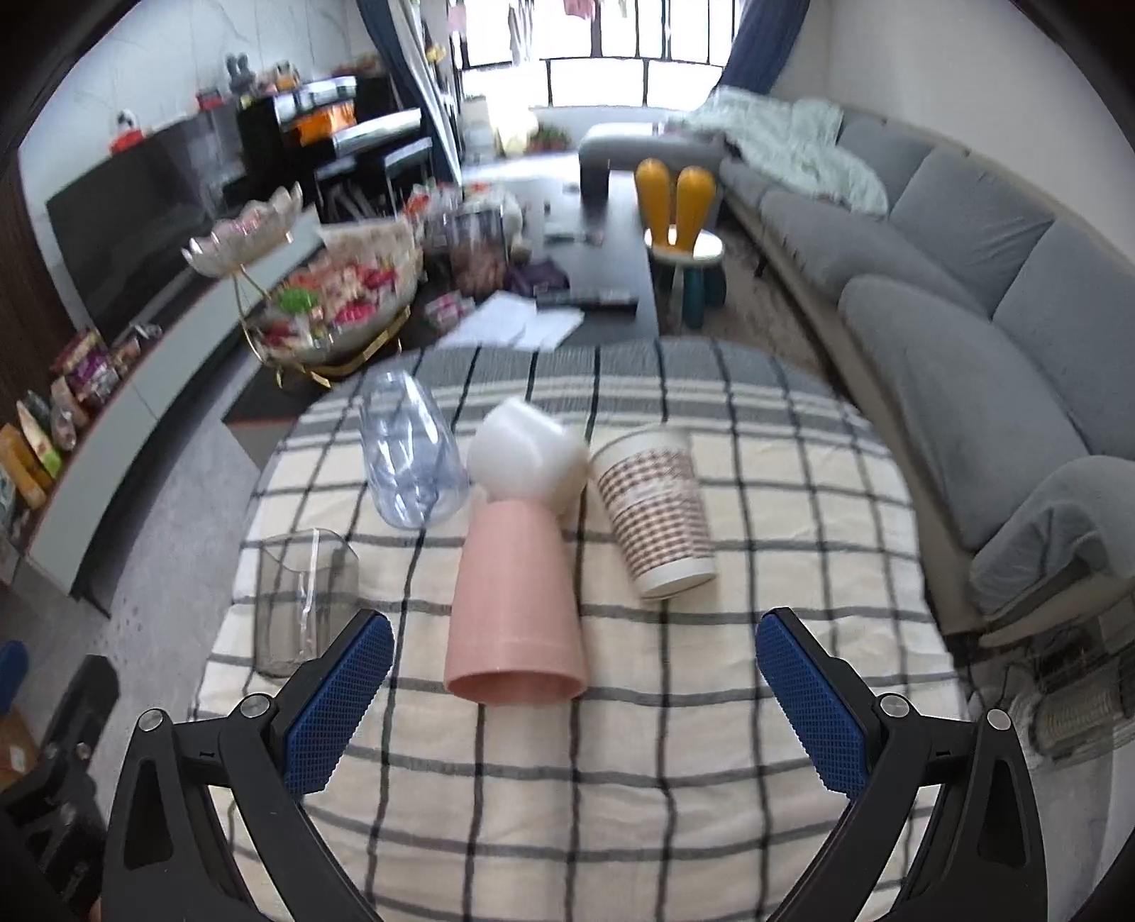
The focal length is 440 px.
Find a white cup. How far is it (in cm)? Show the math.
Position in the image: (522, 452)
Edges: (477, 431), (579, 493)
Apparent size = √((579 − 477)² + (493 − 431)²) = 119 px
True size ≈ 7.6 cm
Depth = focal length × true size ÷ apparent size = 440 × 7.6 ÷ 119 = 28.1 cm
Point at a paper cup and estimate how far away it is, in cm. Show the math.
Position in the image: (644, 475)
Edges: (611, 522), (701, 502)
Apparent size = √((701 − 611)² + (522 − 502)²) = 92 px
True size ≈ 5.3 cm
Depth = focal length × true size ÷ apparent size = 440 × 5.3 ÷ 92 = 25.3 cm
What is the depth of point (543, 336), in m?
0.565
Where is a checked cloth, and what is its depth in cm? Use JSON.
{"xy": [667, 795], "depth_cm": 19.2}
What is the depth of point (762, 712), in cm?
21.6
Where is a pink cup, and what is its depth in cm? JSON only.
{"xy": [514, 622], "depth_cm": 19.2}
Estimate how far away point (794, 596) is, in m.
0.257
